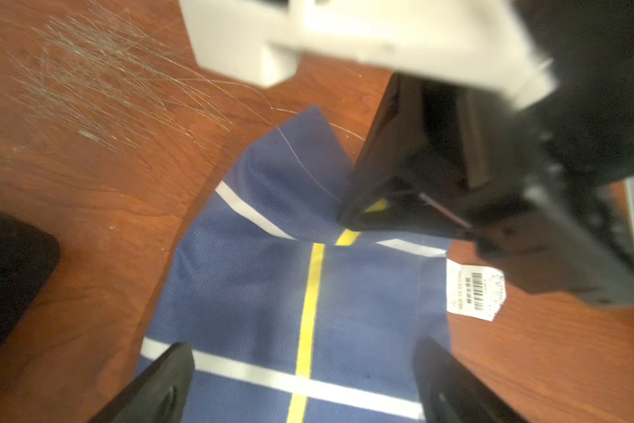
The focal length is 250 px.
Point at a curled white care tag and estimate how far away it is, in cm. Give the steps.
Position in the image: (475, 284)
Endpoints: (469, 315), (478, 266)
Span in pixels = √((478 − 469)² + (315 − 266)²) = 50 px
True span ≈ 3.8 cm
Distance from the camera = focal length × true span ÷ span in pixels = 250 × 3.8 ÷ 50 = 19.0 cm
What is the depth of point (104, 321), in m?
0.159
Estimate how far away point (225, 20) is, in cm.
6.1
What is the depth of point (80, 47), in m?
0.218
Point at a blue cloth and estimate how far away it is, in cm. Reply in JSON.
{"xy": [230, 305], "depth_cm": 17.3}
